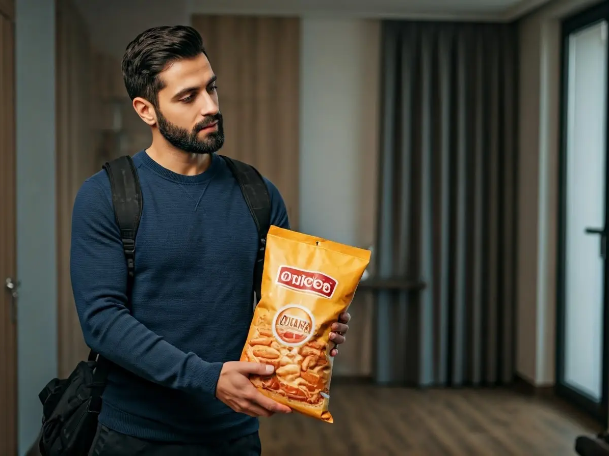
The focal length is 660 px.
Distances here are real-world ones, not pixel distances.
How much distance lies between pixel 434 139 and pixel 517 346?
1634 mm

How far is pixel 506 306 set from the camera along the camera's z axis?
4.84 meters

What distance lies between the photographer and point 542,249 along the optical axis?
14.8 feet

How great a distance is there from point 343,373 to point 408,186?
1489 millimetres

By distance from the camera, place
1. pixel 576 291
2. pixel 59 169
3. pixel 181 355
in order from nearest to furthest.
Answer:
pixel 181 355
pixel 59 169
pixel 576 291

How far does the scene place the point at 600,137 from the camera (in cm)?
400

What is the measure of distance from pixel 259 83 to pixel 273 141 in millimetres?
425

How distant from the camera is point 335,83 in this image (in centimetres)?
491

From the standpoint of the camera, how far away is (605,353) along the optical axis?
389 cm

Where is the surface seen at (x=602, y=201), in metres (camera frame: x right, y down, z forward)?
(1.78, -0.16, 3.96)

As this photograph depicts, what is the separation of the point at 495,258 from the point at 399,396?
1.23 metres

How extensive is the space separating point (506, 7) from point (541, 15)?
0.24 meters

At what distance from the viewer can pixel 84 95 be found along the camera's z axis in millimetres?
4082

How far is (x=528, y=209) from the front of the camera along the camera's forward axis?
184 inches

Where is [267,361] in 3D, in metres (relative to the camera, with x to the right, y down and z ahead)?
(-0.07, 0.25, 1.24)

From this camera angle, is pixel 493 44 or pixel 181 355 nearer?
pixel 181 355

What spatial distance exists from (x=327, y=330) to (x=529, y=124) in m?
3.85

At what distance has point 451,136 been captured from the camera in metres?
4.81

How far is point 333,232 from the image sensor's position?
4951 millimetres

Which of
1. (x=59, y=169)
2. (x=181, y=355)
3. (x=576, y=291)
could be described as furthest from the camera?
(x=576, y=291)

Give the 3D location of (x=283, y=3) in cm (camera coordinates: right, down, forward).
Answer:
(-15, -152, 448)

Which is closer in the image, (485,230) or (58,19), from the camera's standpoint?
(58,19)
